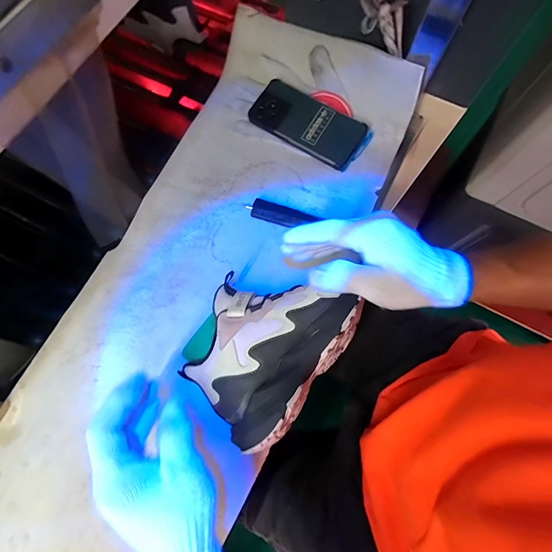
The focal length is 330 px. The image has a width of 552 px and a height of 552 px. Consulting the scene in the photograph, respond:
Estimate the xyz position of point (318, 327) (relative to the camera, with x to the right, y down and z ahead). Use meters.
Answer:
(0.044, 0.053, 0.342)

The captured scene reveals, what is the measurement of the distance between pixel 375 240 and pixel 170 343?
27.3cm

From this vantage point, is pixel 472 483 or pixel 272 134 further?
pixel 272 134

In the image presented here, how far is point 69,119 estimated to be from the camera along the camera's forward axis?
0.304 metres

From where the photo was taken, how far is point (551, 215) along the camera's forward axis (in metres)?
0.674

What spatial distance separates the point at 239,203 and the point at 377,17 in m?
0.263

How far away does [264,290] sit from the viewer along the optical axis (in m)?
0.430

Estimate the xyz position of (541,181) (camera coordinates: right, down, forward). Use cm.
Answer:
(50.7, -18.1, 63.5)

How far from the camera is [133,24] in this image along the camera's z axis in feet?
1.796

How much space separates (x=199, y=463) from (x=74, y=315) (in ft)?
0.825

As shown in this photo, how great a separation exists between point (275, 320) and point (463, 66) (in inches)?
20.89

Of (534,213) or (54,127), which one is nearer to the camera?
(54,127)

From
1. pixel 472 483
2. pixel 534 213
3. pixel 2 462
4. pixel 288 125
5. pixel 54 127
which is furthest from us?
pixel 534 213

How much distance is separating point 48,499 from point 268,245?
37.9 cm

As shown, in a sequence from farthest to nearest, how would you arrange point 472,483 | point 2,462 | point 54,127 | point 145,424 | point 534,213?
point 534,213 → point 2,462 → point 145,424 → point 54,127 → point 472,483

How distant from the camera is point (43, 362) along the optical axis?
400 millimetres

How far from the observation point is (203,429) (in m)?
0.382

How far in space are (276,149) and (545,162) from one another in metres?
0.506

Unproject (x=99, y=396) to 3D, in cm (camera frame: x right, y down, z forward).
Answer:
(-21.0, 14.4, 39.5)

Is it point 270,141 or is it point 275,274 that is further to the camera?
point 270,141

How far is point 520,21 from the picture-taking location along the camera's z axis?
43.0cm

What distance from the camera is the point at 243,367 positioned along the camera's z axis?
1.110ft

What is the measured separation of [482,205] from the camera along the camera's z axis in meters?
0.760
